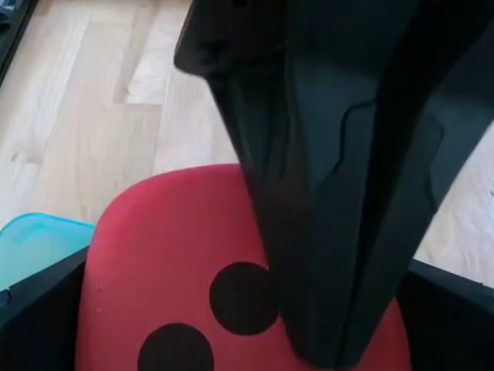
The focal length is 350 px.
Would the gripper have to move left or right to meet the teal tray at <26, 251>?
left
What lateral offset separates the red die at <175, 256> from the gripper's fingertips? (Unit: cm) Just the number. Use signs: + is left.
+1.6
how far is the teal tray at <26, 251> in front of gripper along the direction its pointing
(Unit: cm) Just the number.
12.2
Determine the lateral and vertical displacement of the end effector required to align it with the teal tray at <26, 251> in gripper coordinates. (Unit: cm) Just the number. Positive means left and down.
(+13.6, +6.6)
